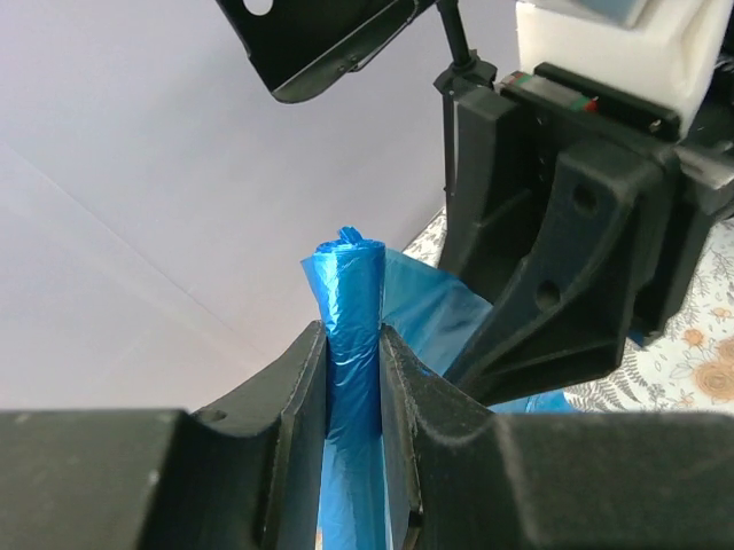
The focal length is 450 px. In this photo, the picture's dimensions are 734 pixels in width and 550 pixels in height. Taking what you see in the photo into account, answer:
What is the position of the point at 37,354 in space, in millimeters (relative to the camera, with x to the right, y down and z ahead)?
(-389, 92, 540)

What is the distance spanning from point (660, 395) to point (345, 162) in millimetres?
507

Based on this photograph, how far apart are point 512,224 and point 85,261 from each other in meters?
0.525

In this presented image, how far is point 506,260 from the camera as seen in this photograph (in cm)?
17.0

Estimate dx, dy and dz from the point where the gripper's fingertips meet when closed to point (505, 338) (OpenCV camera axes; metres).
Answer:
(0.051, 0.002, 0.001)

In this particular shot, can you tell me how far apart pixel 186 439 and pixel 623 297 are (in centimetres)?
14.2

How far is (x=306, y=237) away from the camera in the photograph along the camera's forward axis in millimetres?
693

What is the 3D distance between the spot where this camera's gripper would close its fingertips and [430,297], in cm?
3.4

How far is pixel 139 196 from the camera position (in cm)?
53.0

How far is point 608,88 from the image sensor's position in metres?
0.123

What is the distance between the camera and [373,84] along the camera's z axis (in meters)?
0.643

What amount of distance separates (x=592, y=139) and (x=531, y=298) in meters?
0.049

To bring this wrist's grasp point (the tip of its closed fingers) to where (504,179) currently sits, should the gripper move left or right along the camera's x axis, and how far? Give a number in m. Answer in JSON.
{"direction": "right", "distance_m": 0.050}

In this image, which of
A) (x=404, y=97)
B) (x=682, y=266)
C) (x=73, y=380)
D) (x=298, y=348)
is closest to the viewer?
(x=298, y=348)

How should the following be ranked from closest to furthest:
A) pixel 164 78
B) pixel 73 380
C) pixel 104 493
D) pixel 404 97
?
pixel 104 493
pixel 164 78
pixel 73 380
pixel 404 97

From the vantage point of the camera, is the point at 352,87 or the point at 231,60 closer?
the point at 231,60

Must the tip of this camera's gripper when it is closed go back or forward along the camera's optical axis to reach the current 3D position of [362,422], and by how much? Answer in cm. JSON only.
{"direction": "back", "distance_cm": 1.9}

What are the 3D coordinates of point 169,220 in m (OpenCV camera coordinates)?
(-0.237, -0.074, 0.562)

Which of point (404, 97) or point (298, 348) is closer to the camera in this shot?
point (298, 348)

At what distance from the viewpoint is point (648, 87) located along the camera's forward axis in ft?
0.376

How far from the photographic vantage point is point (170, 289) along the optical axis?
0.603 m

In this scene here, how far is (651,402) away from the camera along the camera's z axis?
20.21 inches

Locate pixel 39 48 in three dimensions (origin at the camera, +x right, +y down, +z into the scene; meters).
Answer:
(-0.302, -0.219, 0.422)

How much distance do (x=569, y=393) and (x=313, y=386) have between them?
55.4 cm

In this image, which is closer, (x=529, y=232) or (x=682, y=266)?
(x=682, y=266)

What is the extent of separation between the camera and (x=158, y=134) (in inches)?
20.18

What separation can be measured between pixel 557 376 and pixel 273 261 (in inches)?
21.65
